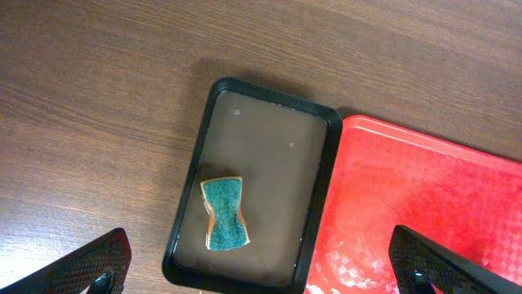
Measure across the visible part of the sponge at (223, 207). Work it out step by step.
Physical size: about 9.6 cm
Endpoints: (220, 177), (228, 250)
Size in pixels = sqrt((228 - 220)^2 + (250 - 177)^2) = 73 px
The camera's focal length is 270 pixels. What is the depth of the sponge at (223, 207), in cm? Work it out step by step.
Distance from the camera = focal length * physical size / size in pixels = 270 * 9.6 / 73 = 35.5 cm
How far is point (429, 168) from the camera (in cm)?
42.9
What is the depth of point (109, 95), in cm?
36.1
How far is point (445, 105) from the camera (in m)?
0.45
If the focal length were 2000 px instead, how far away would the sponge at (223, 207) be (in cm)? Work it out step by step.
Distance from the camera = focal length * physical size / size in pixels = 2000 * 9.6 / 73 = 263.0 cm
